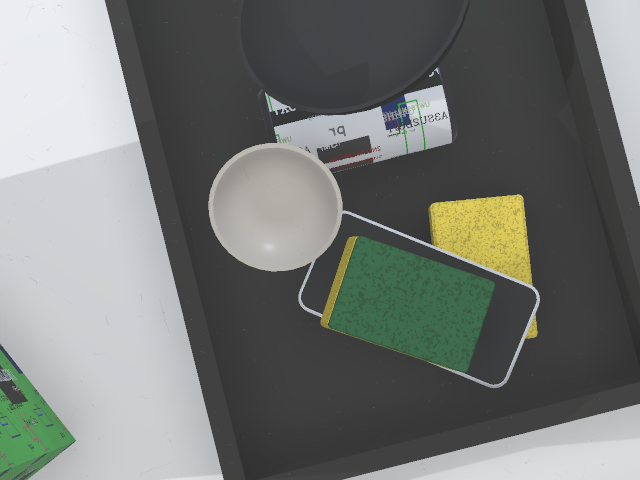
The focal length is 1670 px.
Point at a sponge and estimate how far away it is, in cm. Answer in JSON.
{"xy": [408, 303], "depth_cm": 105.4}
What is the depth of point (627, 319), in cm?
113.5
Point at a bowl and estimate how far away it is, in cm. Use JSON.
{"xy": [275, 207], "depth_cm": 109.2}
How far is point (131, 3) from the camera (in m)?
1.13
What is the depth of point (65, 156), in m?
1.15
